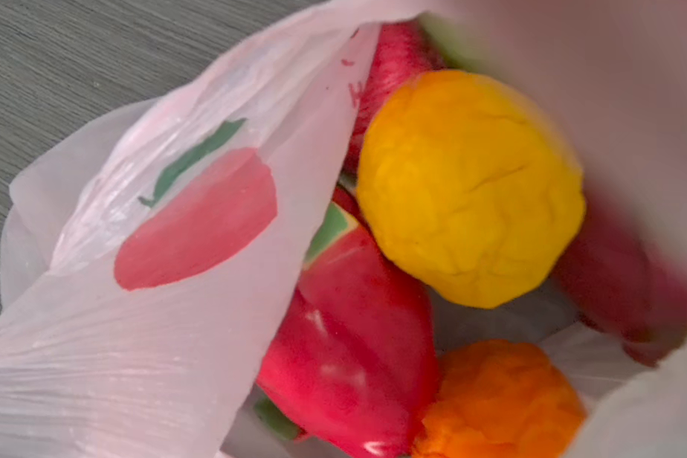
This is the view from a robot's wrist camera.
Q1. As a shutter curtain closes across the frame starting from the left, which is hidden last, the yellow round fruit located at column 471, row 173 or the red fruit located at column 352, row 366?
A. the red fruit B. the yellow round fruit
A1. B

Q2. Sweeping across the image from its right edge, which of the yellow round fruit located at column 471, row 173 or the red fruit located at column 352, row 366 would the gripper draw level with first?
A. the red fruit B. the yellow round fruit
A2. B

